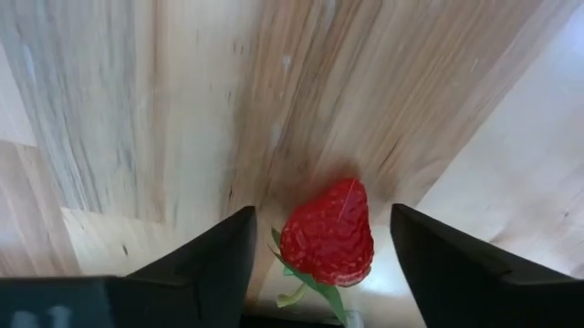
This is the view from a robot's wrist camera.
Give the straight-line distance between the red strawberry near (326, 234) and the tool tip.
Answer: About 1.7 cm
